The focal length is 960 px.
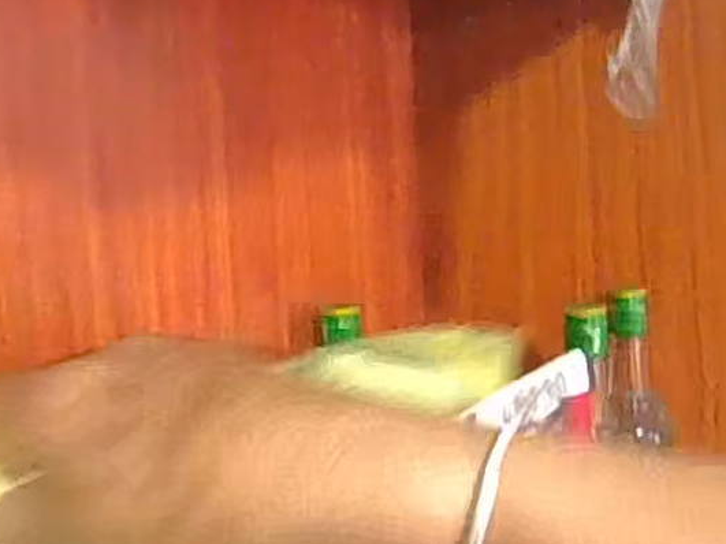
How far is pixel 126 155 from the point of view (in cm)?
58.3

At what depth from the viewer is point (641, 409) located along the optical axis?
2.287 feet

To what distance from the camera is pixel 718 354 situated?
693 mm

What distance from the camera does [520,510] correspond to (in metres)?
0.20

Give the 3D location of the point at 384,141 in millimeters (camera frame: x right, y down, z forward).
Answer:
(18, -107, 783)

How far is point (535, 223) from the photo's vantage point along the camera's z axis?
76.6cm

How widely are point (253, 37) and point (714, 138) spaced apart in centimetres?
33.9

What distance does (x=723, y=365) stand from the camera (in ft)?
2.27

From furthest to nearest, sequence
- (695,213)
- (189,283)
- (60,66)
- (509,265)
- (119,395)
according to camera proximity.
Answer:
1. (509,265)
2. (695,213)
3. (189,283)
4. (60,66)
5. (119,395)

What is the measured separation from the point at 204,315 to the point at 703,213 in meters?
0.36

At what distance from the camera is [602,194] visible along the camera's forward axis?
732 millimetres

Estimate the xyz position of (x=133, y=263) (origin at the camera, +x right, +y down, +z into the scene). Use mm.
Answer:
(-134, -6, 590)

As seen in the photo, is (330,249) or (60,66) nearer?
(60,66)

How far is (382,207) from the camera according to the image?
0.79 metres

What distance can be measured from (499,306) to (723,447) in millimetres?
206

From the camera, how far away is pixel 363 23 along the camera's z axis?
2.454 ft

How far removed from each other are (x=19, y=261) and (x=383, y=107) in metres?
0.34

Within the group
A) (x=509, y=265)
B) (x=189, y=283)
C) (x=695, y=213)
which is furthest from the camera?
(x=509, y=265)

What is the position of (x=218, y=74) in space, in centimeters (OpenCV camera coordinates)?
(-9.3, -12.9, 63.3)

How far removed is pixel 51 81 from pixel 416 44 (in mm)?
350

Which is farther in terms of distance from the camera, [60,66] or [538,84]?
[538,84]

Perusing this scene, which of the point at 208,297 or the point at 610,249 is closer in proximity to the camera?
the point at 208,297

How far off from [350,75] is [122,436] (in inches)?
21.43
